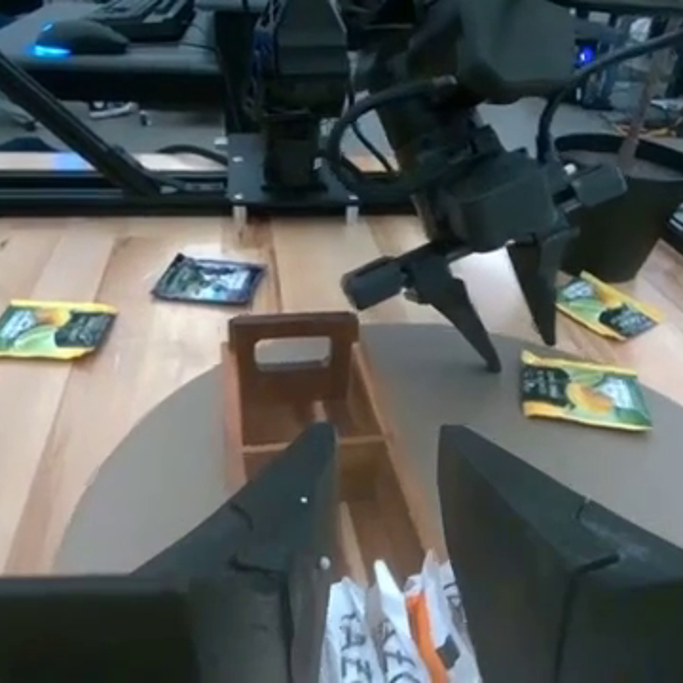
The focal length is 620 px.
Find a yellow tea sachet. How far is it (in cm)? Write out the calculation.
Location: (579, 391)
Edges: (520, 383), (644, 401)
Apparent size = sqrt((644 - 520)**2 + (401 - 383)**2) = 125 px
Physical size ~ 7.9 cm
Distance from the camera = focal length * physical size / apparent size = 620 * 7.9 / 125 = 39.2 cm
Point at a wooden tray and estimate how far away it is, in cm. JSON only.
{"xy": [285, 397], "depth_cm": 35.3}
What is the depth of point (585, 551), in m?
0.064
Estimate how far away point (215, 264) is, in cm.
50.2
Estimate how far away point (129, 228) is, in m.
0.557
